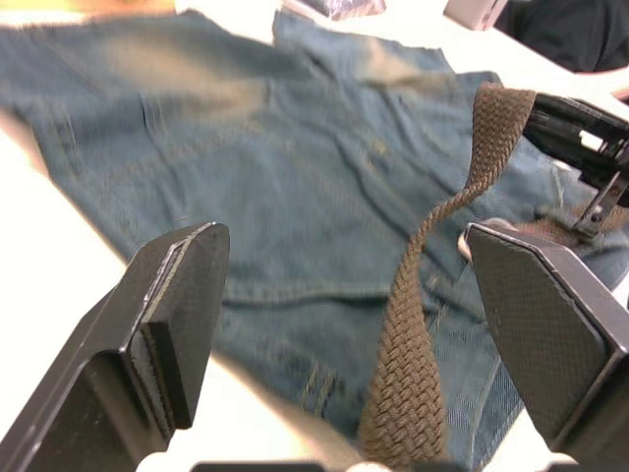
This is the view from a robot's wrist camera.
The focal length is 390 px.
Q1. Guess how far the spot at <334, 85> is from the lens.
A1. around 409 millimetres

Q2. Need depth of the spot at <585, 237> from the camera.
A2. around 273 millimetres

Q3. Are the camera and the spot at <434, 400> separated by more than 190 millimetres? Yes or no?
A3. no

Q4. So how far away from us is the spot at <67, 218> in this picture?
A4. around 236 millimetres

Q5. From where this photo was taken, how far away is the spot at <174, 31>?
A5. around 408 millimetres

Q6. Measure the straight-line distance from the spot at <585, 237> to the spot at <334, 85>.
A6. around 269 millimetres

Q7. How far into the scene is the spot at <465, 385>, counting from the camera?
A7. around 210 millimetres

